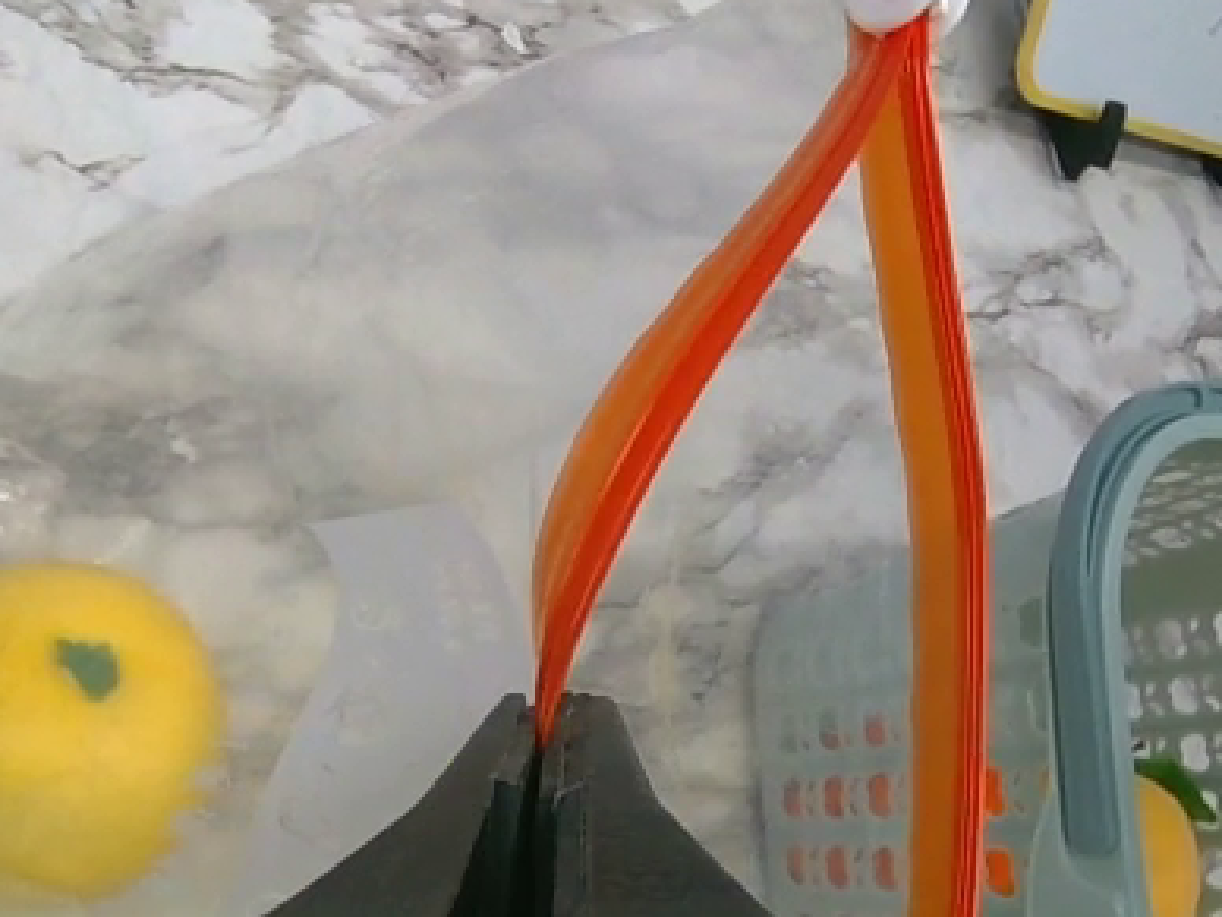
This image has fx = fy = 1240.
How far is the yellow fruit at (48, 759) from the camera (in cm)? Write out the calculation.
Real span: about 7.2 cm
Endpoints: (48, 565), (48, 890)
Span in pixels = 890 - 565 = 325 px
Depth = focal length * real span / span in pixels = 1240 * 7.2 / 325 = 27.5 cm
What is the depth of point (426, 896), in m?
0.09
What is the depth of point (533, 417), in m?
0.41
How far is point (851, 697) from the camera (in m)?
0.40
